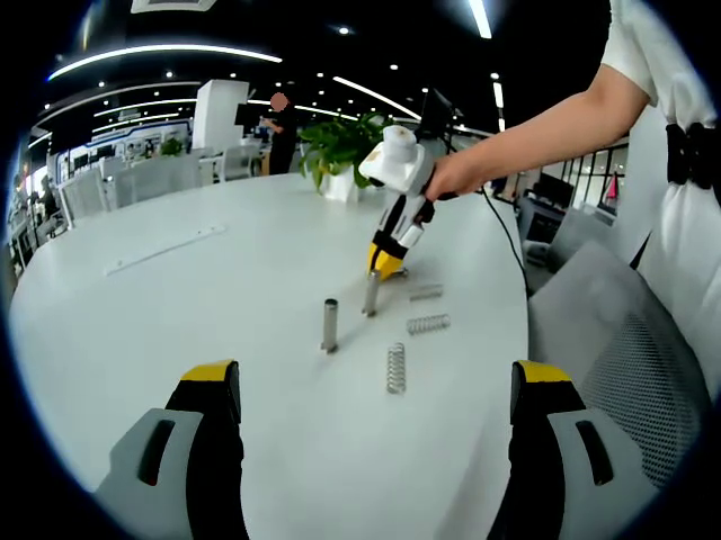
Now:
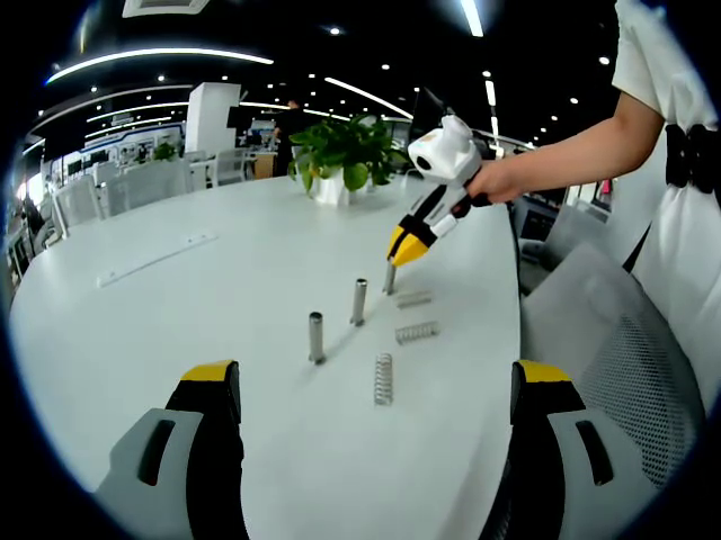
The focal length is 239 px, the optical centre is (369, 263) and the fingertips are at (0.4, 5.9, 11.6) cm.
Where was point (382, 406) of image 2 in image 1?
[394, 395]
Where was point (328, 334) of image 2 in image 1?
[341, 323]
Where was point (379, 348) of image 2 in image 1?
[391, 338]
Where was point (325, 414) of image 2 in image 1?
[336, 403]
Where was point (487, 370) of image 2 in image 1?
[496, 363]
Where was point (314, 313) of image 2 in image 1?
[329, 299]
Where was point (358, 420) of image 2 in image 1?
[369, 409]
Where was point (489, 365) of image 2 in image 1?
[498, 357]
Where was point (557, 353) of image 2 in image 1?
[562, 351]
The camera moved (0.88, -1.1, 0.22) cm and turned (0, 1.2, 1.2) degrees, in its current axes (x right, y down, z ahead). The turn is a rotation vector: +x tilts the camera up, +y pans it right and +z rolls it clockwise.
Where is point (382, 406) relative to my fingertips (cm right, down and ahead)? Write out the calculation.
Match in image 1: (394, 395)
Lens distortion: too large to triangulate
Estimated depth: about 18.0 cm
Right of the camera: about 1.1 cm
Down from the camera: about 12.5 cm
From the fingertips = (right, down, depth) - fingertips = (1.1, 12.5, 18.0) - (0.4, 5.9, 11.6) = (0.7, 6.6, 6.4) cm
Between the fingers? no
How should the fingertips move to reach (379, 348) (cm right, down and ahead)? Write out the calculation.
Match in image 1: (391, 338)
Lens distortion: small
Corrected for the turn = (391, 338) rotated by (0, -1.2, -1.2) degrees = (388, 337)
Disparity in y = 337 - 348 = -11 px
Pixels from centre = 337 - 263 = 74 px
Depth = (focal length * move down - pixels from centre * move ahead) / disparity = (239 * (-1.1) - 74 * 0.22) / (-11) = (-262.9 - 16.28) / (-11) = -279.18 / (-11) = 25.4 cm
Right of the camera: about 1.1 cm
Down from the camera: about 9.5 cm
From the fingertips = (right, down, depth) - fingertips = (1.1, 9.5, 25.4) - (0.4, 5.9, 11.6) = (0.7, 3.6, 13.8) cm
Between the fingers? no
